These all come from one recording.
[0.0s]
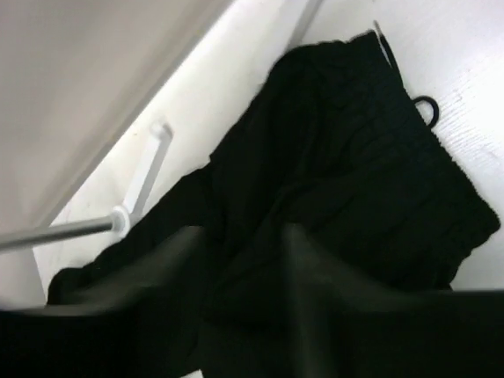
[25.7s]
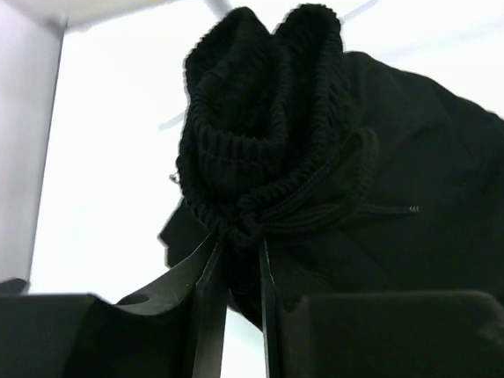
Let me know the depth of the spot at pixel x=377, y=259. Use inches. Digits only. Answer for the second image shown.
10.5

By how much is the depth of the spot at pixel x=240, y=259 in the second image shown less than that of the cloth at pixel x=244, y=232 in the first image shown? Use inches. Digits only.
11.4

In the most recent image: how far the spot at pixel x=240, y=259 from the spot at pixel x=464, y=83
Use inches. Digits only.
15.5

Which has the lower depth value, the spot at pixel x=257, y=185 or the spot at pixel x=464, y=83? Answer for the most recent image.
spot at pixel x=257, y=185

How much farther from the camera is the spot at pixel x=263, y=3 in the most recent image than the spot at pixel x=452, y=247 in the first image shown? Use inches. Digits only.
8.8

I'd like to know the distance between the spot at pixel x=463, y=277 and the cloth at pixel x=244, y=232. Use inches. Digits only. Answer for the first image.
8.9

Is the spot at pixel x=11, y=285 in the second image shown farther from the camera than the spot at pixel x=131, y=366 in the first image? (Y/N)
Y

